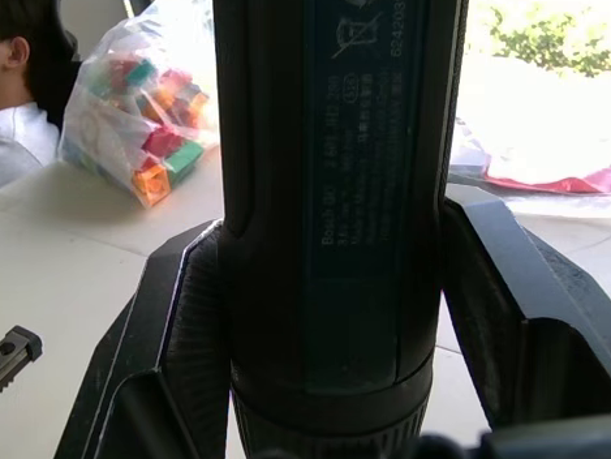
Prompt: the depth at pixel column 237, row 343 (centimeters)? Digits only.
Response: 8.6

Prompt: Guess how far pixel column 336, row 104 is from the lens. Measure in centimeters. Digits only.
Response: 6.5

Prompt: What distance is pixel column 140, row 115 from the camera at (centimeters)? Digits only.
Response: 53.2

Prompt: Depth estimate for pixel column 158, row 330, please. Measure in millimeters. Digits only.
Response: 65

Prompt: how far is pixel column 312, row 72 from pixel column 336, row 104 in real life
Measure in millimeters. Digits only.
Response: 5

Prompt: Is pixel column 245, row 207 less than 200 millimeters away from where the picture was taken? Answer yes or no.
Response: yes

